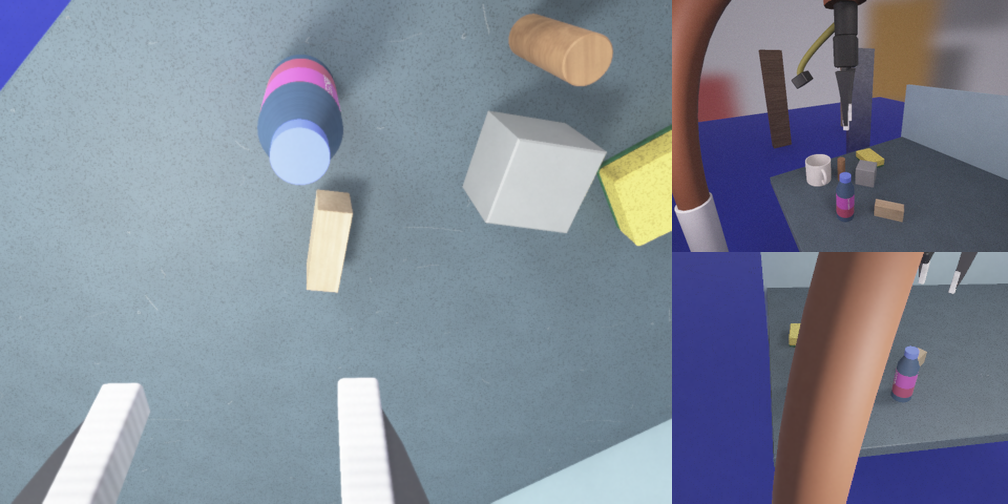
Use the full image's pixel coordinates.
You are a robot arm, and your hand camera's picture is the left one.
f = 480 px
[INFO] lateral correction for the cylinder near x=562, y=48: 156 millimeters right
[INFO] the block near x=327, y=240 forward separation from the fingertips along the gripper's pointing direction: 240 millimeters
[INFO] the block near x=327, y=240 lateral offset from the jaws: 24 millimeters right
